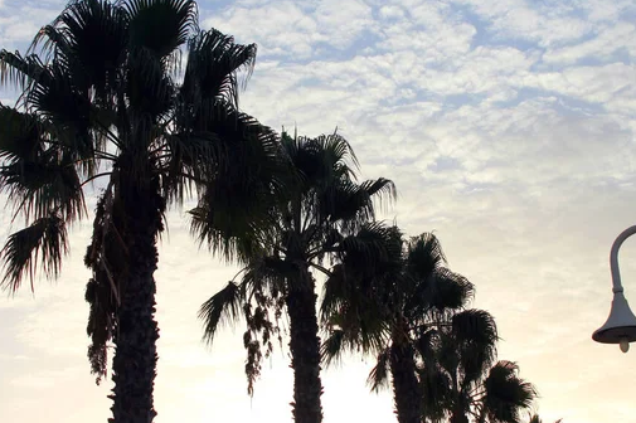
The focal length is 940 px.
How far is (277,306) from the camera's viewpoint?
18.4 meters

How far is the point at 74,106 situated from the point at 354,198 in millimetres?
7588

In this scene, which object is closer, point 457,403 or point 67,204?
point 67,204

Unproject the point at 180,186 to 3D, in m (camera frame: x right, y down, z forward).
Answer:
(-1.93, -0.35, 13.27)

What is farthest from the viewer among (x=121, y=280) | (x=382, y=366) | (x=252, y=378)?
(x=382, y=366)

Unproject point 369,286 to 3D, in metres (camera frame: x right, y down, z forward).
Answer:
(1.03, 1.50, 18.85)

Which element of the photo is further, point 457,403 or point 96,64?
point 457,403

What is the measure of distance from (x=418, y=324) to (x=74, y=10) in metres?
12.9

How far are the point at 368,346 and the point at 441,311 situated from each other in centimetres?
472

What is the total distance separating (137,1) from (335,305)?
807 cm

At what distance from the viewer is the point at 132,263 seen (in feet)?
41.1

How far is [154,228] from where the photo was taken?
42.1ft

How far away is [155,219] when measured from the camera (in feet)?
42.3

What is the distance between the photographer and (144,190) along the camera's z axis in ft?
42.2

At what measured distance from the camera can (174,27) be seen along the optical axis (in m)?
13.4

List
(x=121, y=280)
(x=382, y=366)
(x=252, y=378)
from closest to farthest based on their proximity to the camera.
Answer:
(x=121, y=280) < (x=252, y=378) < (x=382, y=366)

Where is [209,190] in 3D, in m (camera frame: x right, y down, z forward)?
(-1.54, -0.30, 13.39)

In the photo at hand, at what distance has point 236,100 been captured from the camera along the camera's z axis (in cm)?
1370

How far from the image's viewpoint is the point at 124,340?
479 inches

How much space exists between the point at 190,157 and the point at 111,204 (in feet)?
4.04

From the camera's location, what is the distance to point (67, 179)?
12.8 metres

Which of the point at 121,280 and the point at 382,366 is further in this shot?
the point at 382,366

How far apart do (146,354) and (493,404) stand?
16.4 metres
